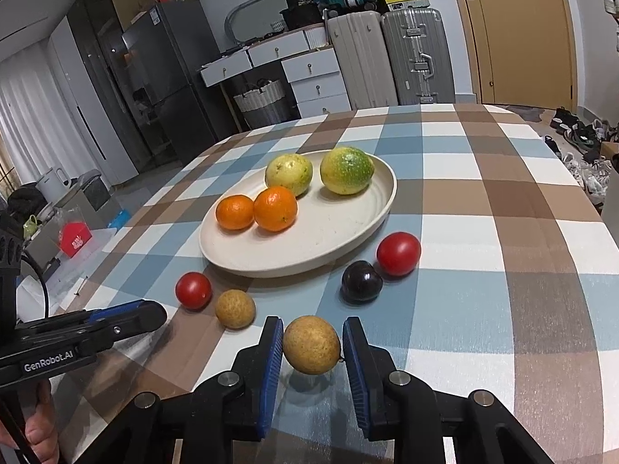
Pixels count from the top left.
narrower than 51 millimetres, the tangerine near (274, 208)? Yes
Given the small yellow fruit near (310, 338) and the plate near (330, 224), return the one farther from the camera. The plate
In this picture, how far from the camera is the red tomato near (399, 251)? Approx. 17.9 centimetres
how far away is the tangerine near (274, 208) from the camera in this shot Approx. 24.5 centimetres
